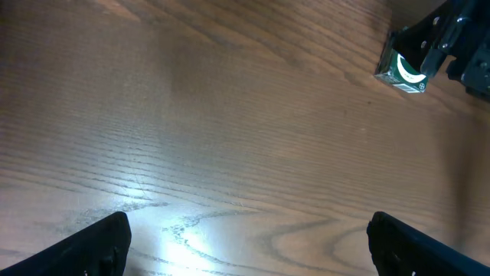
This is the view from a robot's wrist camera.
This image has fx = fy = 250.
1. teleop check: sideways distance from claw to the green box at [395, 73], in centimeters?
18.4 cm right
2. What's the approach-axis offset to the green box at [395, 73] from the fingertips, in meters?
0.240 m
